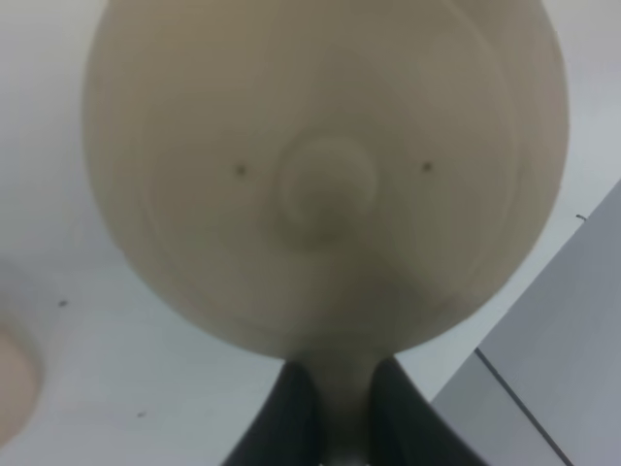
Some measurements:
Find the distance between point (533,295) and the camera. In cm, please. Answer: roughly 51.0 centimetres
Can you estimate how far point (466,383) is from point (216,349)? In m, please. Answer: roughly 0.295 metres
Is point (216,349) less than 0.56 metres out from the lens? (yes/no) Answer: yes
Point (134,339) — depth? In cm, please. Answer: roughly 28.0 centimetres
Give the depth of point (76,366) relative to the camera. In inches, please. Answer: roughly 10.8 inches
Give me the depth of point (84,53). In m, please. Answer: roughly 0.193 metres
